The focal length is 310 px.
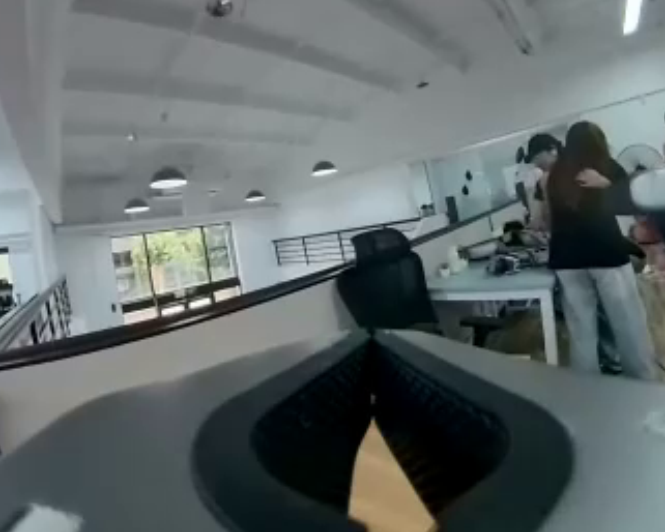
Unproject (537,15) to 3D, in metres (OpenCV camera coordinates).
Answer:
(2.889, -3.430, 2.879)

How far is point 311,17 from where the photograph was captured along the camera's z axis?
304.9cm

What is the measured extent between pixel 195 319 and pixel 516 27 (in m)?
4.800

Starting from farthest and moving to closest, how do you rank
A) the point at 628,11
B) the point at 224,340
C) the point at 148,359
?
the point at 628,11, the point at 224,340, the point at 148,359

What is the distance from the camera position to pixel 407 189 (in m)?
5.749

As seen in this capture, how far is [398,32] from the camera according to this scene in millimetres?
3160

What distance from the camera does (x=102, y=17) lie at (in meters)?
2.254

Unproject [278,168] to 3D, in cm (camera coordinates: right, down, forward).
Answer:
(-128.2, -219.4, 694.9)

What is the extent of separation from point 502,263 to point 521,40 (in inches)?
158.86

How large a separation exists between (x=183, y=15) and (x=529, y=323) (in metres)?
4.865

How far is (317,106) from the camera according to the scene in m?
5.684

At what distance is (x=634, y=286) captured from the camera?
1204mm

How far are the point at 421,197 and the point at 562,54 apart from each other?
3.628 metres

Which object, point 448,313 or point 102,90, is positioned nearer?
point 448,313

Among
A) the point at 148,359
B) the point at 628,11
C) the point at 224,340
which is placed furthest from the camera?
the point at 628,11

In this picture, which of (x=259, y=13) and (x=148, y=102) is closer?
(x=259, y=13)

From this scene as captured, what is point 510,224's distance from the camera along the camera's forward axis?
11.046 ft

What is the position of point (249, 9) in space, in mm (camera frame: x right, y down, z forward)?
(-1049, -2809, 2738)

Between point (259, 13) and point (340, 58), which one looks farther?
point (340, 58)

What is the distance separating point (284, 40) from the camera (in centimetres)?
349.4

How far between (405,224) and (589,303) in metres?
4.674

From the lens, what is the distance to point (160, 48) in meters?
3.084

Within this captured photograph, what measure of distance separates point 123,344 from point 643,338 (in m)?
2.216
